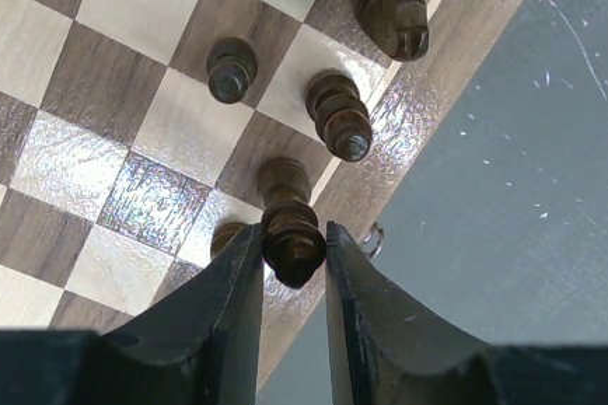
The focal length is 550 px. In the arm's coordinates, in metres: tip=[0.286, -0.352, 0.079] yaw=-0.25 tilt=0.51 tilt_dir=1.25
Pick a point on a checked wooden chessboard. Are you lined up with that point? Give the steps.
Checked wooden chessboard: pixel (44, 164)
Going straight down, the gripper lands at: (292, 239)
Offset right in the image ≈ -0.079 m
Offset up in the image ≈ 0.011 m
Image right, in the arm's axes = (cos(yaw), sin(yaw)) = (cos(-0.25), sin(-0.25)) = (0.969, -0.247)
Image up, in the arm's axes = (-sin(yaw), cos(yaw)) = (0.247, 0.969)
Move = offset right × image right + offset up × image up = -0.079 × (0.969, -0.247) + 0.011 × (0.247, 0.969) = (-0.074, 0.030) m
Target = tip + move = (0.286, -0.352) + (-0.074, 0.030) = (0.212, -0.322) m
Distance to move = √((-0.074)² + 0.030²) = 0.080 m
Lined up (within 0.02 m)? 0.080 ≥ 0.02, so no
